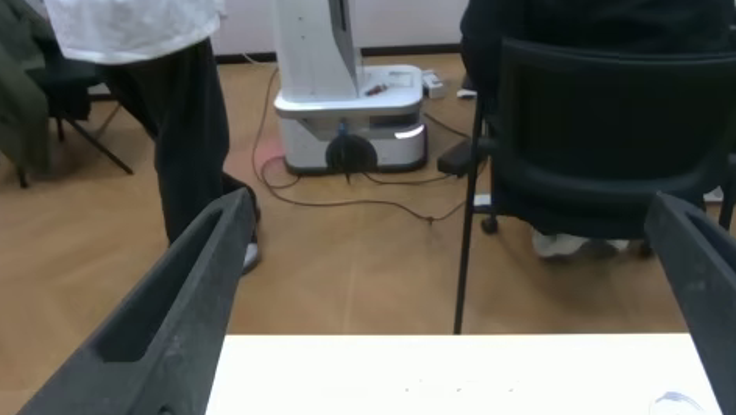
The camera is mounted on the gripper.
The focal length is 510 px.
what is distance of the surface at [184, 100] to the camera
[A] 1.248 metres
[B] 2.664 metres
A

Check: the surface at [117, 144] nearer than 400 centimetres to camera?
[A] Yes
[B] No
A

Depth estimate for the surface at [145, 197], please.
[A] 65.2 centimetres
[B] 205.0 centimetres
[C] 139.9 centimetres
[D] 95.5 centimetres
B

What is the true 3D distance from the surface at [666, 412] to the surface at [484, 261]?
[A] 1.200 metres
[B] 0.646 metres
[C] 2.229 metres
A

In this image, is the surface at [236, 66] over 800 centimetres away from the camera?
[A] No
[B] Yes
A

